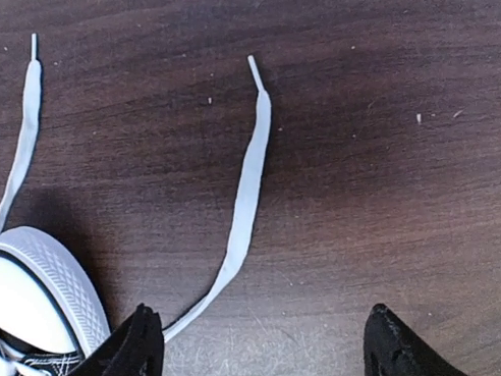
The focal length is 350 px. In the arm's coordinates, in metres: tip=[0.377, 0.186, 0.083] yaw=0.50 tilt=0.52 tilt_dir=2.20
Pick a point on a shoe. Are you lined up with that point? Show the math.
Shoe: pixel (42, 335)
Going straight down, the gripper lands at: (272, 265)
Error right in the picture ≈ -0.114 m
Error up in the picture ≈ -0.037 m
Picture right, in the arm's axes = (cos(yaw), sin(yaw)) = (cos(0.50), sin(0.50)) = (0.878, 0.479)
Picture up, in the arm's axes = (-sin(yaw), cos(yaw)) = (-0.479, 0.878)
Move = error right × picture right + error up × picture up = -0.114 × (0.878, 0.479) + (-0.037) × (-0.479, 0.878) = (-0.082, -0.087) m
New position = tip + move = (0.377, 0.186) + (-0.082, -0.087) = (0.295, 0.099) m
Length of the move = √((-0.082)² + (-0.087)²) = 0.120 m
Lined up (within 0.02 m)? 0.120 ≥ 0.02, so no
